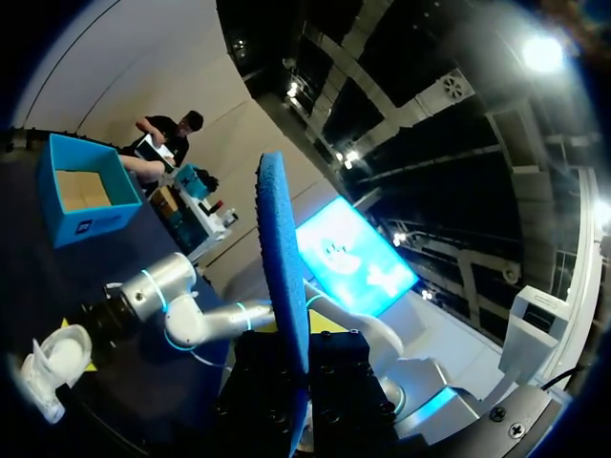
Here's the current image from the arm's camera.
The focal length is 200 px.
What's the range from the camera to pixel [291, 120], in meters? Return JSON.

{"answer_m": 6.02}

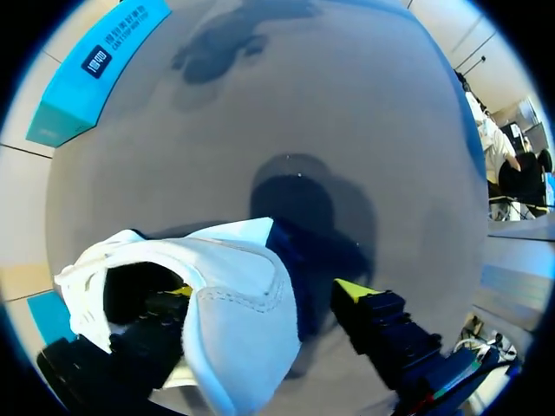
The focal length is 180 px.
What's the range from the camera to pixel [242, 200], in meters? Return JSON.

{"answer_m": 0.15}

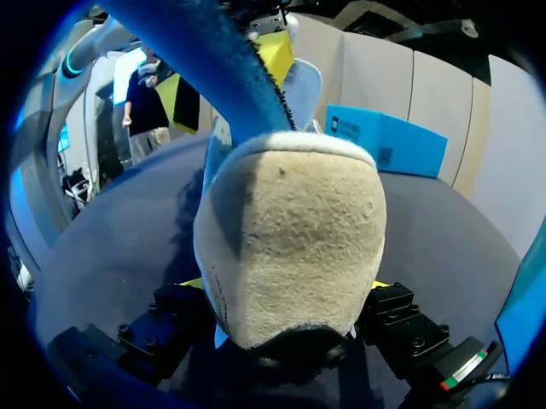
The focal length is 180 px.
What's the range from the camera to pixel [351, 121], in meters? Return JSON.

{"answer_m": 0.44}

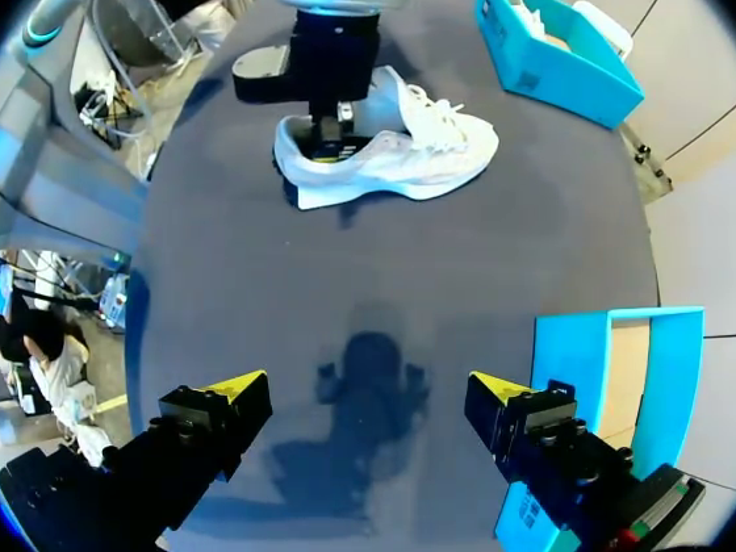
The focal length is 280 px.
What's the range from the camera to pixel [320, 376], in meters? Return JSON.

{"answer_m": 0.32}

